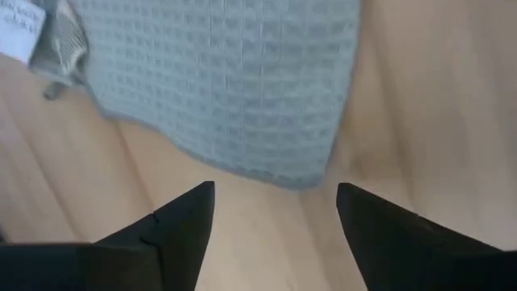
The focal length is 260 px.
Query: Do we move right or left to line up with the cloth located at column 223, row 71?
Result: left
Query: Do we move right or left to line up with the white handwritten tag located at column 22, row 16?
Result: left
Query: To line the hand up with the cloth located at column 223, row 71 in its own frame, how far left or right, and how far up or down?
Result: left 1.0 inches, then up 1.8 inches
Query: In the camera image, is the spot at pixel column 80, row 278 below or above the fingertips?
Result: below
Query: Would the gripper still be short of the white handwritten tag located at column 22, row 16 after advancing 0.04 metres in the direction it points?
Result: yes
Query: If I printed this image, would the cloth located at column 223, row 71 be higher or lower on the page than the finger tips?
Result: higher
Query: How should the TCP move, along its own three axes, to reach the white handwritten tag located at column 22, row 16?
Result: left 6.2 inches, then up 3.0 inches, then forward 3.4 inches
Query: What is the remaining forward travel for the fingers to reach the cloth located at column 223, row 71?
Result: about 1.2 inches
